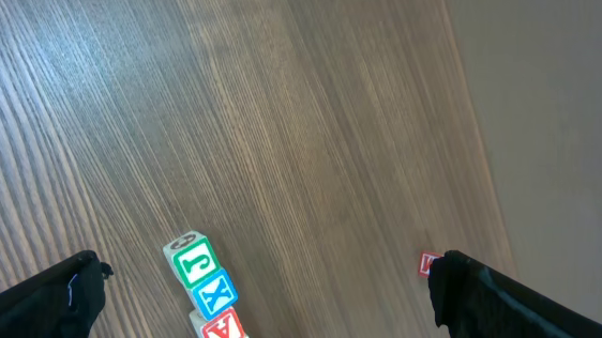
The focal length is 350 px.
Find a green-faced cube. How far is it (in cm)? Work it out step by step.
Position in the image: (190, 254)
Endpoints: (179, 237), (204, 279)
Apparent span = √((204 − 179)² + (279 − 237)²) = 49 px
Actual span ≈ 3.8 cm
Distance = focal length × actual span ÷ apparent span = 350 × 3.8 ÷ 49 = 27.1 cm
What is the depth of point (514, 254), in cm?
53.5
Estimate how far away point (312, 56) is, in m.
0.362
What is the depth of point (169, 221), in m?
0.280
